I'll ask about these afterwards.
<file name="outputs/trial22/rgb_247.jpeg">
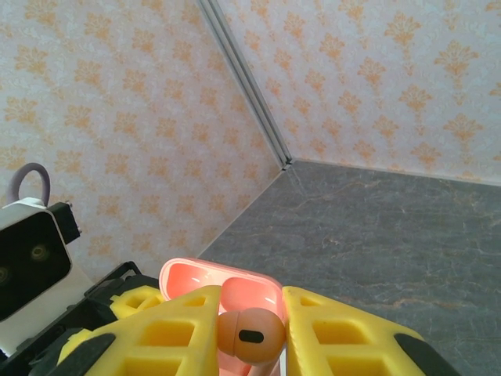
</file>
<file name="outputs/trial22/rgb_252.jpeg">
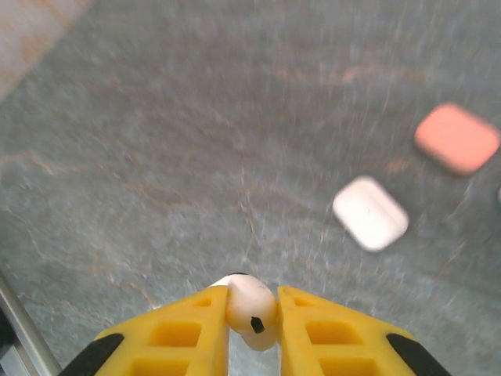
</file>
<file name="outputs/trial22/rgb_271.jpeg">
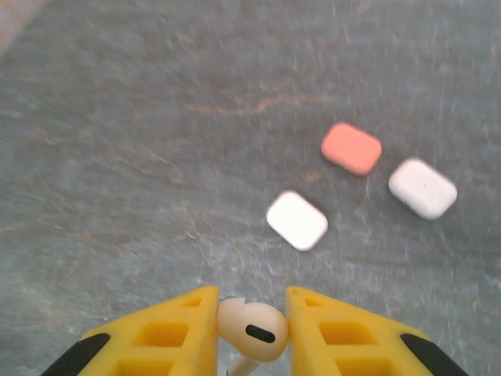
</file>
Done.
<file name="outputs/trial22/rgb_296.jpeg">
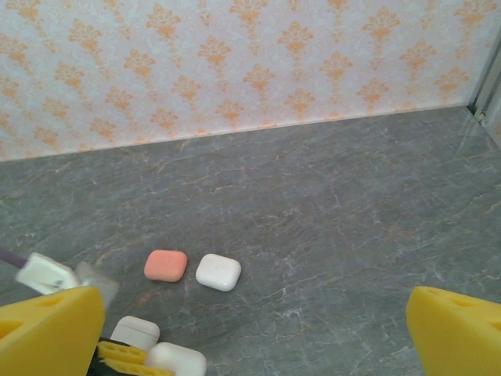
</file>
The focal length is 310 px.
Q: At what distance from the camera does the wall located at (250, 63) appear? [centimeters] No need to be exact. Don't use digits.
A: Fifty-six centimetres
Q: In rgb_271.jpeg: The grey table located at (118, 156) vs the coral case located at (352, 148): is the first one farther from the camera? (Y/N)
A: Y
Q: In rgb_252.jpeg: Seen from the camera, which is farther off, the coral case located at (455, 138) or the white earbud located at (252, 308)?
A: The coral case
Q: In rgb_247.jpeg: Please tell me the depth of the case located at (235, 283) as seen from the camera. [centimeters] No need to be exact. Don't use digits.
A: Twelve centimetres
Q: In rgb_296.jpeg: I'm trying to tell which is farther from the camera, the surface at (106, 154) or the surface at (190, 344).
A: The surface at (106, 154)
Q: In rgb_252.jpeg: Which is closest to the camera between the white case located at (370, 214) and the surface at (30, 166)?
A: The white case located at (370, 214)
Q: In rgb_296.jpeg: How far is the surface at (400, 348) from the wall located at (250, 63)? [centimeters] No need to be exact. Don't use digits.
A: Forty-nine centimetres
